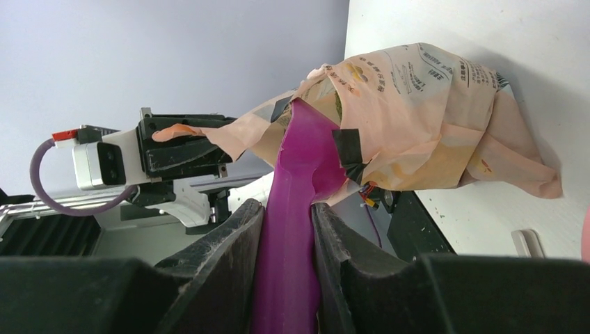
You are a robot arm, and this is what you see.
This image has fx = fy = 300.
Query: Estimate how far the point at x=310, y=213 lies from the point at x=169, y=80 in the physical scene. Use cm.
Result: 68.1 centimetres
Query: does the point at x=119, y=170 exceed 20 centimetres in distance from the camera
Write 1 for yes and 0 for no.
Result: 1
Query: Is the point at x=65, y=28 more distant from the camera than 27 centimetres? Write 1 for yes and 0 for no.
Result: 1
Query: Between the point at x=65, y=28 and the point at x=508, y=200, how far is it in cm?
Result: 78.8 centimetres
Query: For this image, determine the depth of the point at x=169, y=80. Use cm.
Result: 69.5 centimetres
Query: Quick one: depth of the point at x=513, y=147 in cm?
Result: 23.7 centimetres
